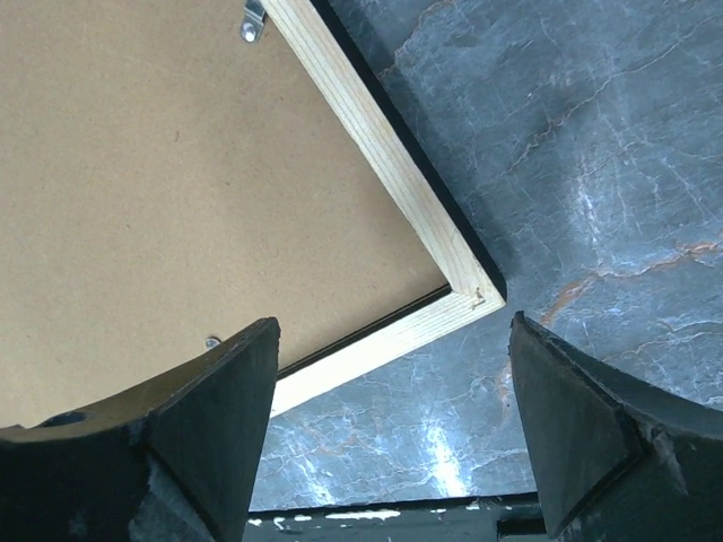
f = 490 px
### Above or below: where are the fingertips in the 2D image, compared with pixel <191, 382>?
Above

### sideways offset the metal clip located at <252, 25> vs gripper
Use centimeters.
Left by 5 centimetres

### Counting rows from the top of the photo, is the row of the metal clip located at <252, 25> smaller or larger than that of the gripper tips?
Smaller

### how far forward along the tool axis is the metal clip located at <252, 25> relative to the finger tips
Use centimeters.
10 centimetres

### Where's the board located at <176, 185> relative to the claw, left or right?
Left

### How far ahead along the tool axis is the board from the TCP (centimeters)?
8 centimetres

